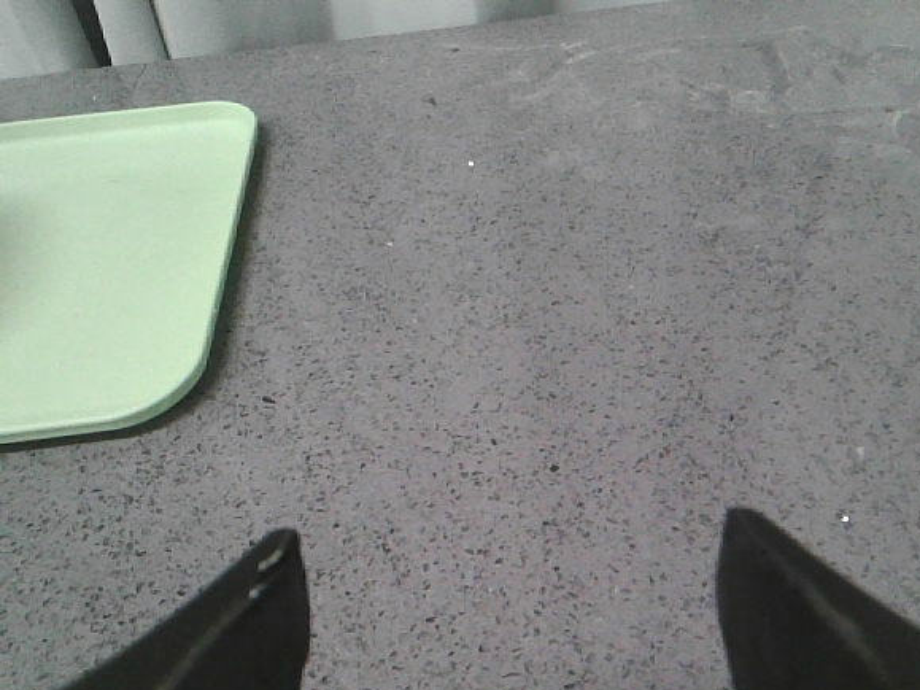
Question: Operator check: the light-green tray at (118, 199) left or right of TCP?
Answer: left

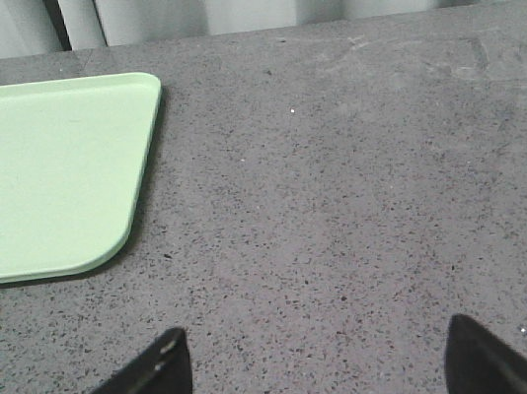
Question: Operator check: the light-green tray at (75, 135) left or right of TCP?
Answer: left

